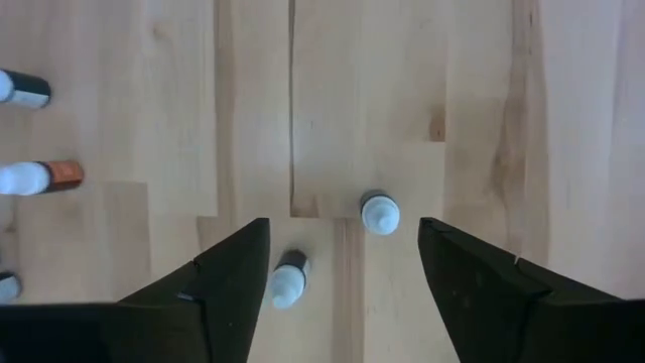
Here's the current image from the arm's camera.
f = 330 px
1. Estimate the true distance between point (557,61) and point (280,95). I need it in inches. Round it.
6 in
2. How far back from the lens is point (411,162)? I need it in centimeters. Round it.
18 cm
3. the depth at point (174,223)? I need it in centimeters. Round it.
20 cm
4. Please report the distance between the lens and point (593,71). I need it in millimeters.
174 mm
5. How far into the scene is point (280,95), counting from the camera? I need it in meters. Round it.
0.19 m
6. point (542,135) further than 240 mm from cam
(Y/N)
N
